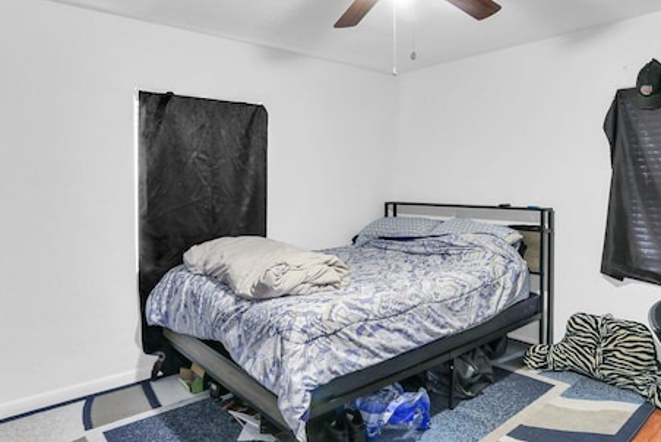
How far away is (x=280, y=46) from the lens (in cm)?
370

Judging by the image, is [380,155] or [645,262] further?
[380,155]

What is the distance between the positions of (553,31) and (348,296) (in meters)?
2.51

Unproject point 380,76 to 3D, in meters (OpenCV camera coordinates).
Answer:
(0.51, -1.43, 4.51)

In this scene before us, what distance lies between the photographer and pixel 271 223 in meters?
3.84

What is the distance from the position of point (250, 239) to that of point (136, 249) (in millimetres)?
806

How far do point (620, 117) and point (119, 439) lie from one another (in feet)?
11.9

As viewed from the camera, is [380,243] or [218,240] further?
[380,243]

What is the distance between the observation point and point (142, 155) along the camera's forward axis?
3.23 metres

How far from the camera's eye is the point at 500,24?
3.10m

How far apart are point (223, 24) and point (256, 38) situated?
37cm

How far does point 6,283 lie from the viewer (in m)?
2.87

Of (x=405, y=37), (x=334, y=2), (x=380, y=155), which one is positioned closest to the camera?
(x=334, y=2)

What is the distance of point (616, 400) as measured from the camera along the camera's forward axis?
2.76m

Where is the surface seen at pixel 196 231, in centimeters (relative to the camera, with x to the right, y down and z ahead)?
(-95, 7, 344)

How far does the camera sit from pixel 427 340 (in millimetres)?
2499

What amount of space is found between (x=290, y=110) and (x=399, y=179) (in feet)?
4.60

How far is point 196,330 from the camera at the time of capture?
8.83ft

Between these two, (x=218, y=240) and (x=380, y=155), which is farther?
(x=380, y=155)

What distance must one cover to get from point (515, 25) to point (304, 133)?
187 centimetres

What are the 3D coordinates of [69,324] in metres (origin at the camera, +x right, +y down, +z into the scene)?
(-1.62, 0.64, 3.08)

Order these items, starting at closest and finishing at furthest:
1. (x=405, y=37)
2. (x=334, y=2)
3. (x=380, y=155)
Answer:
(x=334, y=2) < (x=405, y=37) < (x=380, y=155)

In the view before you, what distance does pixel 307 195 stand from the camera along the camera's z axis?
406 centimetres
